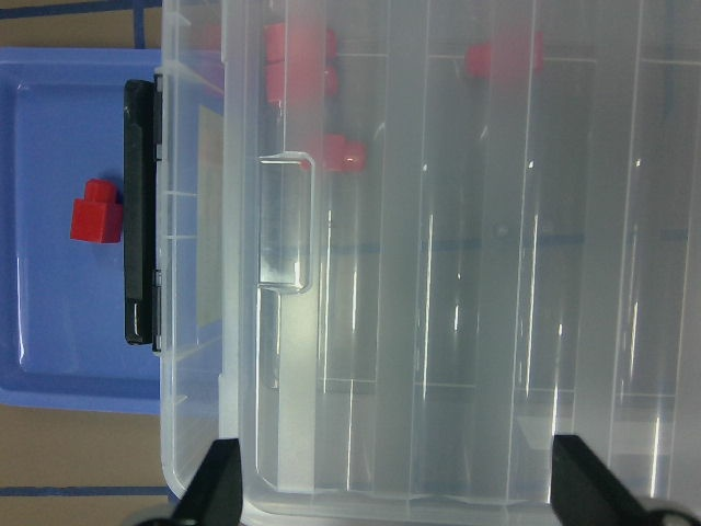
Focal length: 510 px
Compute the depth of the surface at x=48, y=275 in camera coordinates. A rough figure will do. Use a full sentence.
As far as I can tell, the surface at x=48, y=275 is 49 centimetres from the camera.
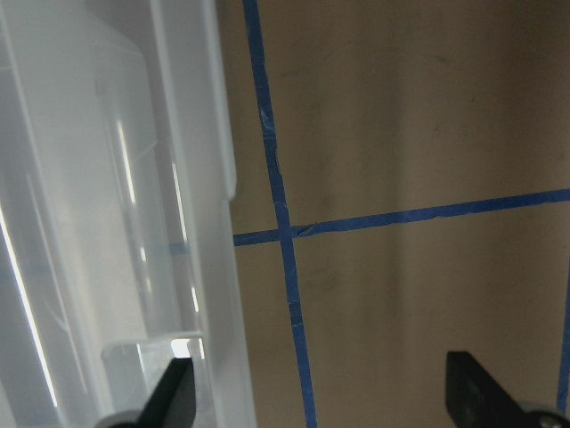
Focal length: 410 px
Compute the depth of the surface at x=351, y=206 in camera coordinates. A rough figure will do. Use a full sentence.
As far as I can tell, the surface at x=351, y=206 is 33 centimetres from the camera.
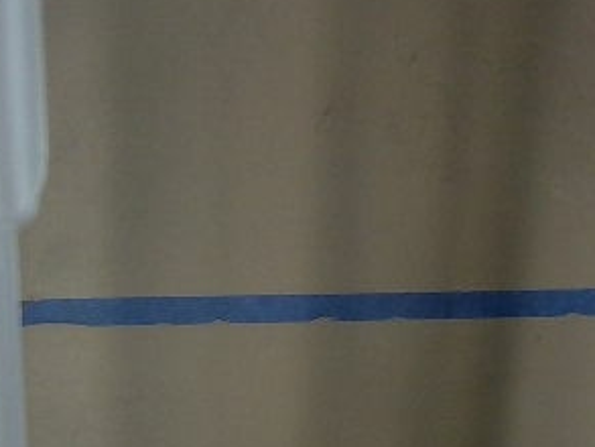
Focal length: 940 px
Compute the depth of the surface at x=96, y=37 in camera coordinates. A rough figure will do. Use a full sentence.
As far as I can tell, the surface at x=96, y=37 is 29 centimetres from the camera.
